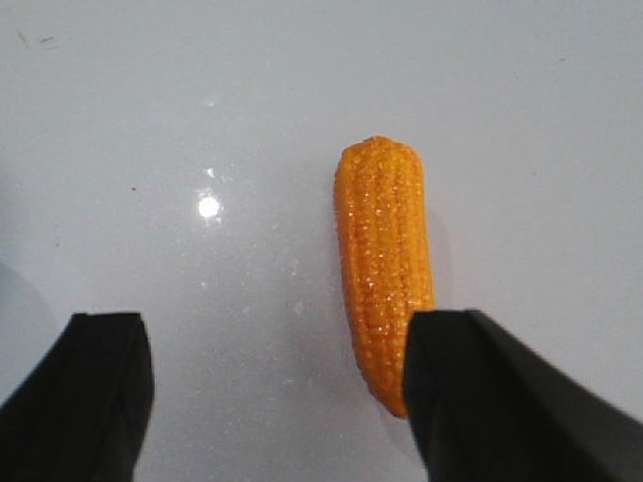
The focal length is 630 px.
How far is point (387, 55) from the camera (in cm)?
40.6
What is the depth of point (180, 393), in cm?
31.5
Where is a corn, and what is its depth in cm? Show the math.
Pixel: (377, 179)
Endpoints: (374, 137), (399, 416)
Span in pixels = sqrt((399 - 374)^2 + (416 - 137)^2) = 280 px
Actual span ≈ 13.5 cm
Distance = focal length * actual span / span in pixels = 630 * 13.5 / 280 = 30.4 cm
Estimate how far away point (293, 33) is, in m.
0.429
